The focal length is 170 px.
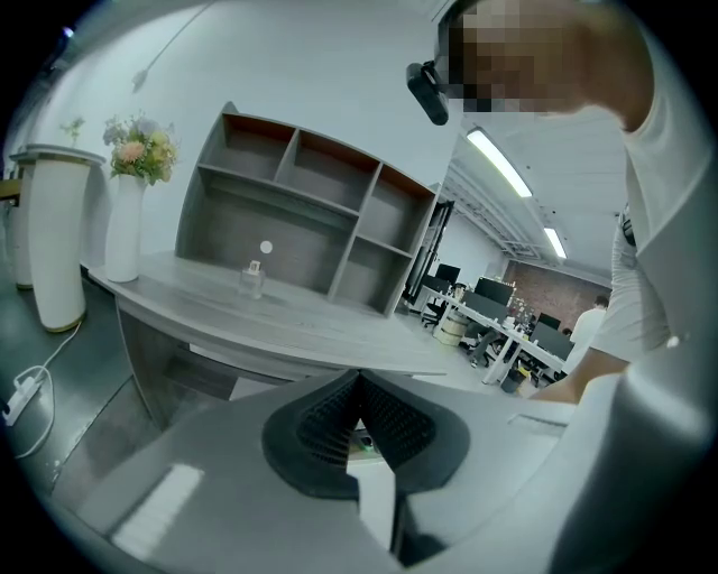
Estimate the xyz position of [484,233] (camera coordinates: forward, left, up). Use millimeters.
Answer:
(3342, -2981, 1219)

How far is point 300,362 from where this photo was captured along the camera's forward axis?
28.7 cm

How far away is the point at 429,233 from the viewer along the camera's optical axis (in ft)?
10.58

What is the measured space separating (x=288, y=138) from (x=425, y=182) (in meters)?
0.60

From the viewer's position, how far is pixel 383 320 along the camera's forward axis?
634mm

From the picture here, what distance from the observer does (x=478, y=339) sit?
7.569 feet

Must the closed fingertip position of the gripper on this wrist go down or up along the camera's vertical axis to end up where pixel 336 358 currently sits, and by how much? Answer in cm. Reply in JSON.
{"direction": "down", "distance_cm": 9.1}

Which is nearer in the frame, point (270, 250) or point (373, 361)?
point (373, 361)

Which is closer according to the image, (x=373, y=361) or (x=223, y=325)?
(x=223, y=325)

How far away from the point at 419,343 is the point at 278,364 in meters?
0.43

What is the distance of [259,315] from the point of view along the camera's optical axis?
357 mm

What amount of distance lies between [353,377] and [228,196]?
766 mm

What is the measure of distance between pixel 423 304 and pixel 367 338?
360.9cm

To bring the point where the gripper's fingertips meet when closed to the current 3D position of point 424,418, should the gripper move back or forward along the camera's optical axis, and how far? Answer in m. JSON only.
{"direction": "back", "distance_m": 0.054}

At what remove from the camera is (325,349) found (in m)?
0.34

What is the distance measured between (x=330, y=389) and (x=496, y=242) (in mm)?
5019

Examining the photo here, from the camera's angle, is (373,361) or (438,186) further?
(438,186)

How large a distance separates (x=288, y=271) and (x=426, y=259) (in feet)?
9.79

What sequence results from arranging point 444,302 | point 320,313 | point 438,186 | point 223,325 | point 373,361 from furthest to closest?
point 444,302 > point 438,186 > point 320,313 > point 373,361 > point 223,325

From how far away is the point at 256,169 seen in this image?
0.51 m

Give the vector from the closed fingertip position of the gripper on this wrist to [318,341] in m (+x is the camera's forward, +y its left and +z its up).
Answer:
(0.242, 0.094, -0.069)

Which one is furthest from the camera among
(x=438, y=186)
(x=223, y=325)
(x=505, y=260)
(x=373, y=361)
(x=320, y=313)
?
(x=505, y=260)

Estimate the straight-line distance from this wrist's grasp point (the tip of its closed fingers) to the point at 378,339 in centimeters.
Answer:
37.0

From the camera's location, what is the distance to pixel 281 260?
0.64 m

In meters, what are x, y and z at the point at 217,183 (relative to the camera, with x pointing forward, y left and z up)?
(0.480, 0.542, 0.396)

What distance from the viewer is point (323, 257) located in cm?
67.5

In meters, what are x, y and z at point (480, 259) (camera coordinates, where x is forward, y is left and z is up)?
(3.499, -2.951, 0.621)
